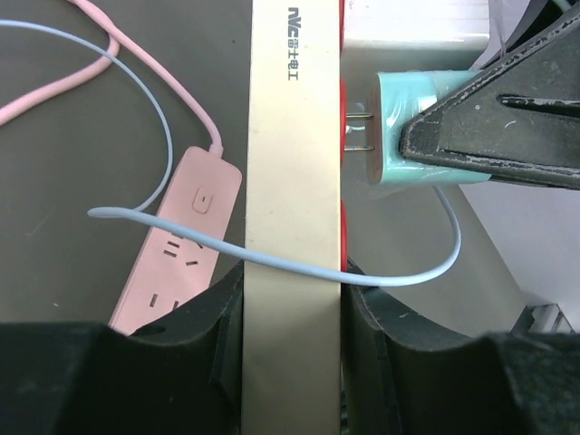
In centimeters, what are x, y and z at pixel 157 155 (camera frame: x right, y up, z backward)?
(-10.2, 4.6, -26.1)

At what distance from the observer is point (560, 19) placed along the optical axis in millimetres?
112

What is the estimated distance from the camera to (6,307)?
0.185 meters

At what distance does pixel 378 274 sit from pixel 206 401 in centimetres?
28.8

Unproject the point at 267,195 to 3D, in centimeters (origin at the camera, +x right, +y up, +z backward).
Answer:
(-0.8, 0.7, -10.8)

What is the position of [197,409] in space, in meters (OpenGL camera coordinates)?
(-0.018, -0.035, -0.064)

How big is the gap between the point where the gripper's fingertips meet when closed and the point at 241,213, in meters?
0.140

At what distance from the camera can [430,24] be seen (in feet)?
0.426

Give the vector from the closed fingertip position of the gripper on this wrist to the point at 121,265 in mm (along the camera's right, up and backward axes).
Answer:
(-110, -10, -73)

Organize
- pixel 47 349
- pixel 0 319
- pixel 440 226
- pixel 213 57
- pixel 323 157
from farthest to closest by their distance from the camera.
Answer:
pixel 440 226 → pixel 213 57 → pixel 0 319 → pixel 323 157 → pixel 47 349

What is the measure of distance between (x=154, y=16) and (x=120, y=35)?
0.052 metres

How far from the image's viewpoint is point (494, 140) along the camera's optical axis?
0.382 feet

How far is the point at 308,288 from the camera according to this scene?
0.104 metres

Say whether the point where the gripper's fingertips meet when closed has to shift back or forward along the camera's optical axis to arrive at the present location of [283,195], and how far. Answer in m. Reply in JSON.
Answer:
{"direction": "back", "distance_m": 0.041}

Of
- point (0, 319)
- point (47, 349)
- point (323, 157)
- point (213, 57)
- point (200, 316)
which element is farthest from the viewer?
point (213, 57)

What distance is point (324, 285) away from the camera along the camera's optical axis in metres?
0.105

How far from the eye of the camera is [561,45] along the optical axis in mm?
113

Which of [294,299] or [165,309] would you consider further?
[165,309]

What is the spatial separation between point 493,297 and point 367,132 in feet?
1.265

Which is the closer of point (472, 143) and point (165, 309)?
point (472, 143)

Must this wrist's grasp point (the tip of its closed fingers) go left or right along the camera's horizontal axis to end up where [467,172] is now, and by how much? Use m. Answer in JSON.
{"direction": "right", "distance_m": 0.060}

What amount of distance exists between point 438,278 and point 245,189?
235 mm

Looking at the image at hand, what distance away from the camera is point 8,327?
0.034 meters

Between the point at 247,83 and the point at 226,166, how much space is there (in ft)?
0.396

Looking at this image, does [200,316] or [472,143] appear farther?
[472,143]

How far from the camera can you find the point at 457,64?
13.7 centimetres

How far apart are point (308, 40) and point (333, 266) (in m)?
0.073
